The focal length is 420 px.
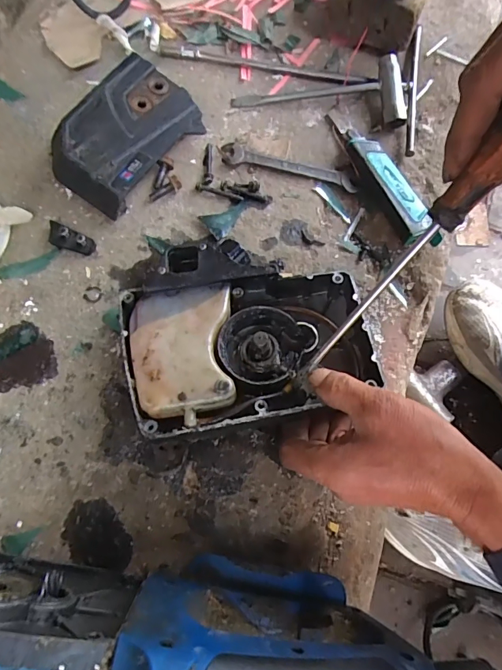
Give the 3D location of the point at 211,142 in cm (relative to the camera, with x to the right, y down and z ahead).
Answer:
(-4.1, -20.2, 44.3)

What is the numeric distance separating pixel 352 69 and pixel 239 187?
0.657ft

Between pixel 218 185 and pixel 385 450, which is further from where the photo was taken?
pixel 218 185

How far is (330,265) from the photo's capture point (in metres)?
0.405

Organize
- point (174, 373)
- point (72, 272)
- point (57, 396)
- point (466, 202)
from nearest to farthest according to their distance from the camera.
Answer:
point (466, 202)
point (174, 373)
point (57, 396)
point (72, 272)

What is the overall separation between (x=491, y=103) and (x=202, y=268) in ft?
0.730

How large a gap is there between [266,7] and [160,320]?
42.4cm

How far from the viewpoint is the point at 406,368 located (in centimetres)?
40.3

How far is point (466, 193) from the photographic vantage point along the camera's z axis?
228 millimetres

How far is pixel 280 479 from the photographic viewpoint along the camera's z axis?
0.346m

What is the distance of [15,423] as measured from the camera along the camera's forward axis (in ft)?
1.130

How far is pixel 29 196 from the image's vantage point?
0.411 meters

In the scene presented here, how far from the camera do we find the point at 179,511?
33.5cm

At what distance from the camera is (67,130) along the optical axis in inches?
15.68

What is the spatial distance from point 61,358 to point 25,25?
40.3 cm

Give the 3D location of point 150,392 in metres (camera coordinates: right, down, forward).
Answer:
(-0.074, 0.042, 0.307)

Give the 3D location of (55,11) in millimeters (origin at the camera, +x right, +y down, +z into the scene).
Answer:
(-230, -379, 500)

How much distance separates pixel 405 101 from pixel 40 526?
551 millimetres

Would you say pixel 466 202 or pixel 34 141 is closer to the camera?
pixel 466 202

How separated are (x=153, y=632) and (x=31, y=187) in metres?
0.395

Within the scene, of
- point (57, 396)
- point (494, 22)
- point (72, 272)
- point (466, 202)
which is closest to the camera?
point (466, 202)

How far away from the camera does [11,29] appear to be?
475mm
